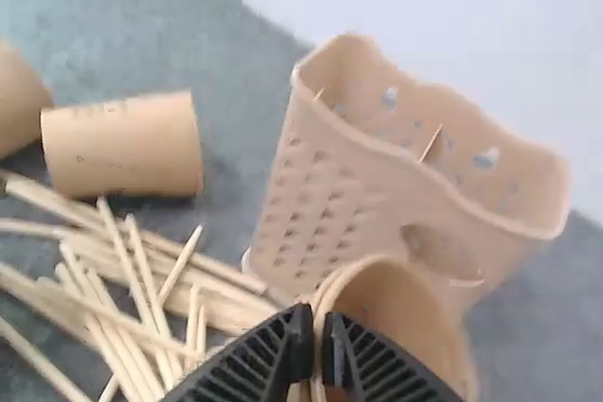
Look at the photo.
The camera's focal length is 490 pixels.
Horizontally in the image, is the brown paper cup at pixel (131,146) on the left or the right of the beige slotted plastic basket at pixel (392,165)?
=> Left.
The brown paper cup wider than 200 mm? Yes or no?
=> No.
